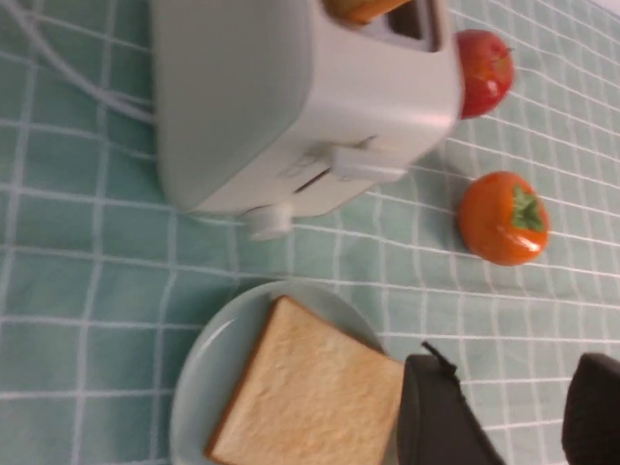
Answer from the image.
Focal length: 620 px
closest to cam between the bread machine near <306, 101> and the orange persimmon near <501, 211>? bread machine
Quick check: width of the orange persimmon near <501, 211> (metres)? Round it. 0.07
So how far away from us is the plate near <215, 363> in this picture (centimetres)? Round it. 40
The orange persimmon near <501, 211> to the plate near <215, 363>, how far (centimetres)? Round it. 29
